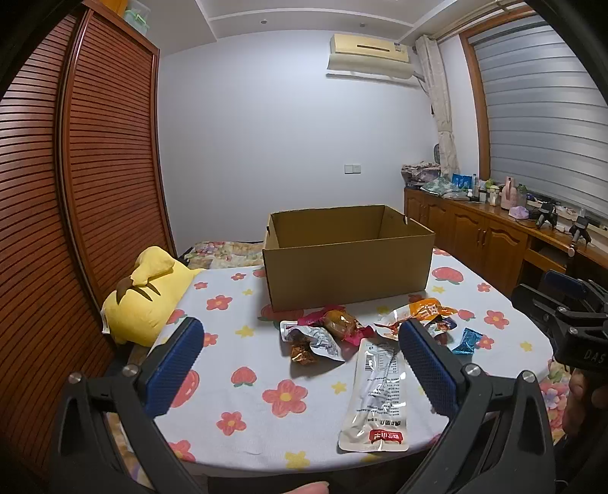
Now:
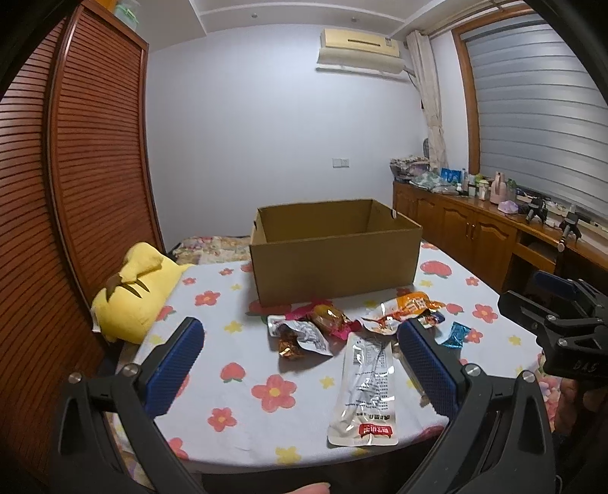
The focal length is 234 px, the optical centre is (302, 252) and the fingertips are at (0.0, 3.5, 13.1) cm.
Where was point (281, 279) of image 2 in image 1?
[294, 284]
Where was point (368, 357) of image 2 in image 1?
[380, 363]
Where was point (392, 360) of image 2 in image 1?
[404, 366]
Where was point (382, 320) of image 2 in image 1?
[394, 326]
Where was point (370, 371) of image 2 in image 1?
[382, 377]
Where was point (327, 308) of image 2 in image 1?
[340, 314]
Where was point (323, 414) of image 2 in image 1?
[334, 419]
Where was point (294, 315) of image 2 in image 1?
[307, 320]
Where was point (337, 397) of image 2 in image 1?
[349, 402]
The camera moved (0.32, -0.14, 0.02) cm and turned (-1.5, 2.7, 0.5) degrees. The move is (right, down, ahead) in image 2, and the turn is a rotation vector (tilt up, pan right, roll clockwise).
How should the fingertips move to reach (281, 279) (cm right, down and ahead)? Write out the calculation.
Same point in image 1: (294, 284)
Lens distortion: small
Corrected for the turn = (294, 284) rotated by (1.5, -2.7, -0.5) degrees = (283, 278)
Parallax in x = 283 - 281 = 2 px, too small to triangulate
Depth by eye ≈ 38.3 cm
Right of the camera = (x - centre x) × depth / focal length = (281 - 302) × 38.3 / 234 = -3.4 cm
Down from the camera = (y - centre y) × depth / focal length = (279 - 252) × 38.3 / 234 = 4.4 cm
Offset = (right, down, depth) - fingertips = (-3.4, 4.4, 38.3) - (0.0, 3.5, 13.1) = (-3.4, 0.9, 25.2) cm
Is that point where the fingertips would close? no
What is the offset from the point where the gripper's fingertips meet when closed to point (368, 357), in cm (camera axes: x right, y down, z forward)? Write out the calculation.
Same point in image 1: (380, 363)
Lens distortion: too large to triangulate
Depth by eye ≈ 26.8 cm
Right of the camera ≈ 8.4 cm
Down from the camera ≈ 13.5 cm
Offset = (right, down, depth) - fingertips = (8.4, 13.5, 26.8) - (0.0, 3.5, 13.1) = (8.4, 10.0, 13.7) cm
Is that point where the fingertips would close? no
